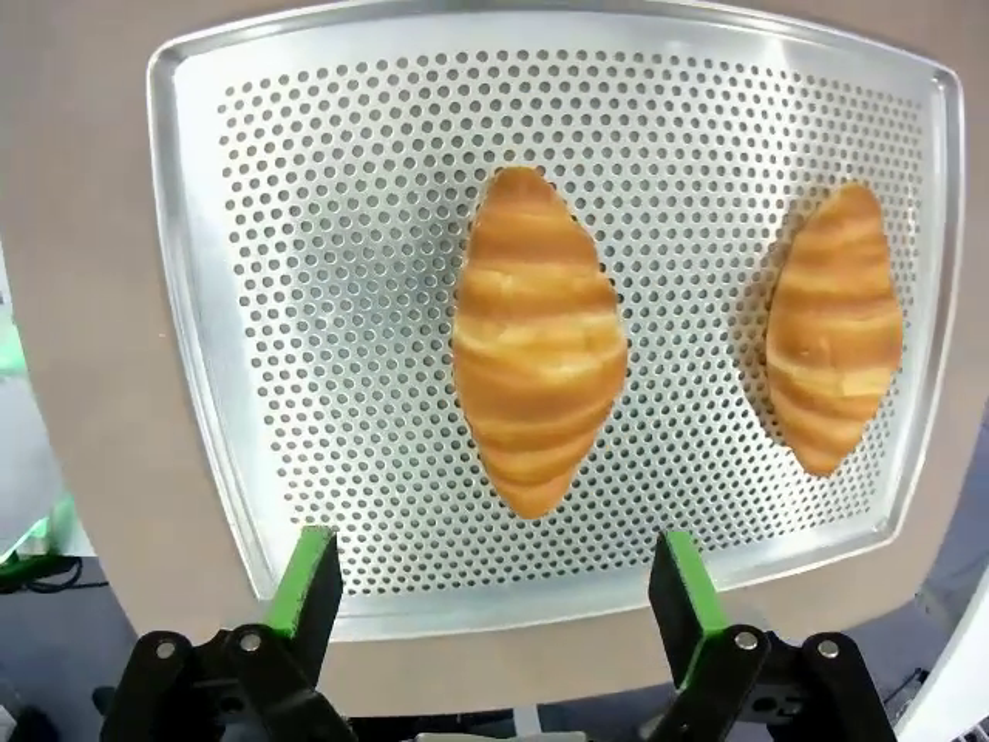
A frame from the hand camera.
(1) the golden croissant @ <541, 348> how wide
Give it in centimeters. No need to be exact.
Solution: Roughly 6 cm.
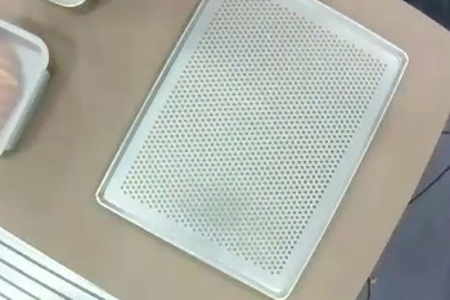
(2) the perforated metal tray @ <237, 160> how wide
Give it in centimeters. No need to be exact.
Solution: Roughly 31 cm.
